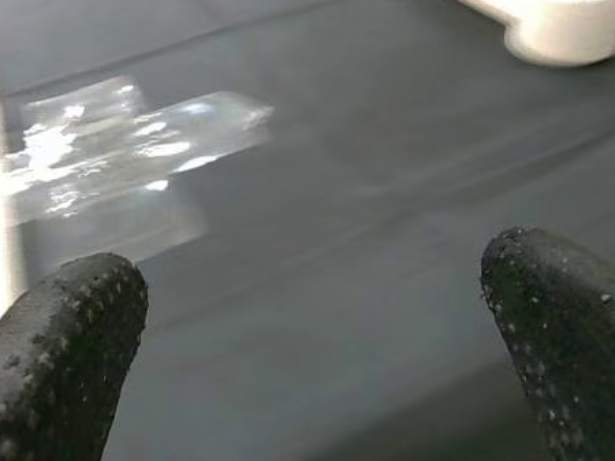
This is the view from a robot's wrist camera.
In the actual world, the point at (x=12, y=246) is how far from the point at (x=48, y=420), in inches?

6.7 inches

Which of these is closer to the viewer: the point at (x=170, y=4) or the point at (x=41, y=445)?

the point at (x=41, y=445)

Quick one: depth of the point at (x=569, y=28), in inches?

10.5 inches

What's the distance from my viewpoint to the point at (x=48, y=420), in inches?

2.5 inches

